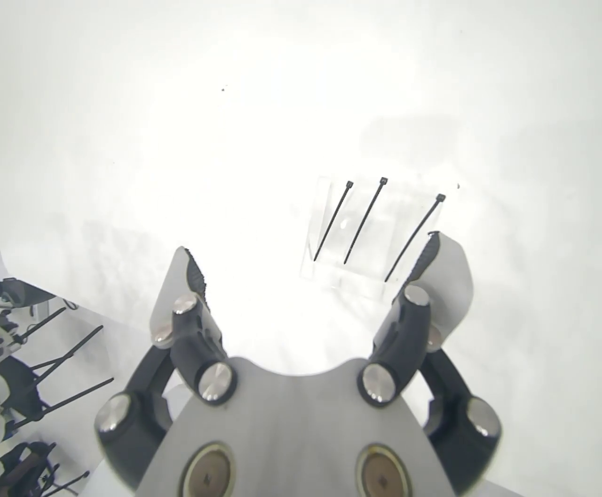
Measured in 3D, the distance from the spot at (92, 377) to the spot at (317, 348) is 302.5 cm.
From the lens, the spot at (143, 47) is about 23.3 cm away.
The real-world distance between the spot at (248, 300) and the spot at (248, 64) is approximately 25.8 cm.
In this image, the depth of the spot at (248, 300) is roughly 27.2 cm.
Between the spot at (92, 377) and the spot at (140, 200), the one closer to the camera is the spot at (140, 200).
